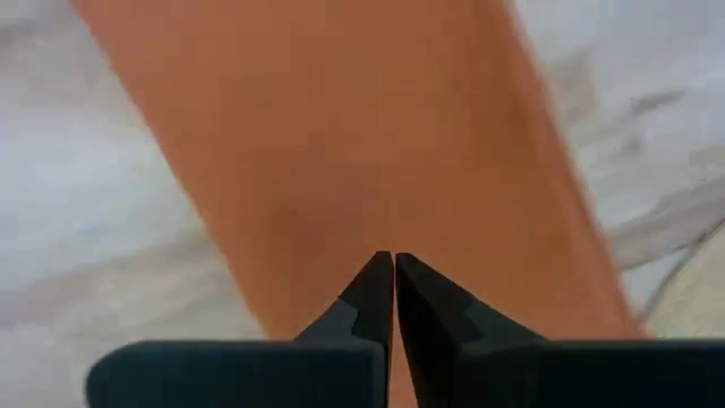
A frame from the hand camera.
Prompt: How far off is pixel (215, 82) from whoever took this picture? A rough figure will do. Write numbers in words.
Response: twelve centimetres

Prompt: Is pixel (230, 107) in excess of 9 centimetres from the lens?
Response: yep

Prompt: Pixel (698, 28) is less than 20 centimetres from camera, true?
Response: yep

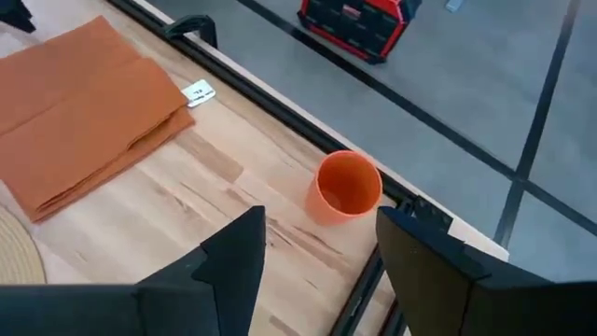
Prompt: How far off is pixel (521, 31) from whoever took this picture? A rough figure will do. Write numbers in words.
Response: two hundred twelve centimetres

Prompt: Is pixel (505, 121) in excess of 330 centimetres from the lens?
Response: nope

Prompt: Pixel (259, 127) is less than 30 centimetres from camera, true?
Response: nope

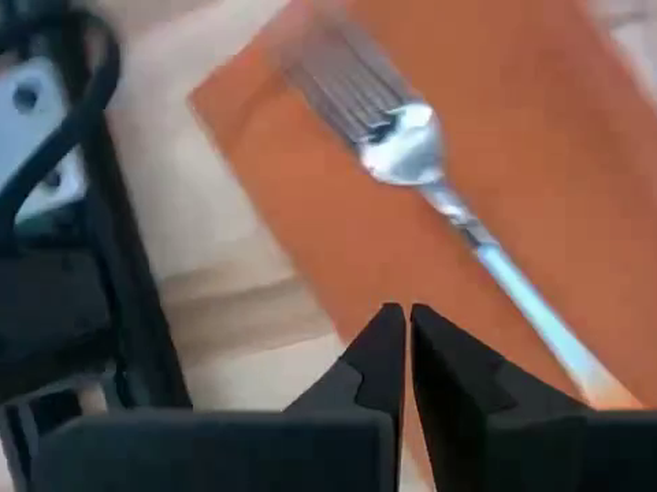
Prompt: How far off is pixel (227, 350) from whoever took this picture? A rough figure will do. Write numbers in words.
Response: nineteen centimetres

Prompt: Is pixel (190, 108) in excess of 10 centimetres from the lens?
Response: yep

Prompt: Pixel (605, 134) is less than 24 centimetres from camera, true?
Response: yep

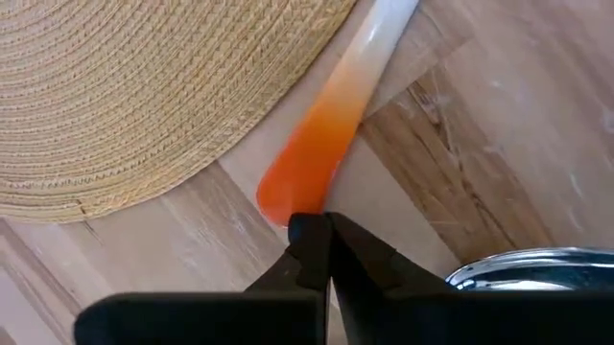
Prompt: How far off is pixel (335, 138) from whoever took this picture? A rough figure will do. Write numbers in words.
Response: eleven centimetres

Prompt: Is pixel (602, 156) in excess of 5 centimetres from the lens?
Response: yep

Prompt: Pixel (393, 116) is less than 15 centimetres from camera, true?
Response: yep

